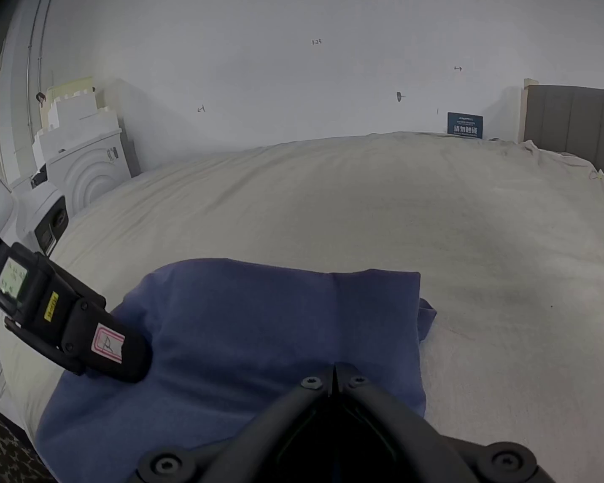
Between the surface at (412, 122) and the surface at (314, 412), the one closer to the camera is the surface at (314, 412).
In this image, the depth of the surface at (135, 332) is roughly 13.8 centimeters.
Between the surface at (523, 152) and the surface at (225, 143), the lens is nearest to the surface at (523, 152).
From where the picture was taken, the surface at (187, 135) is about 120.4 centimeters away.
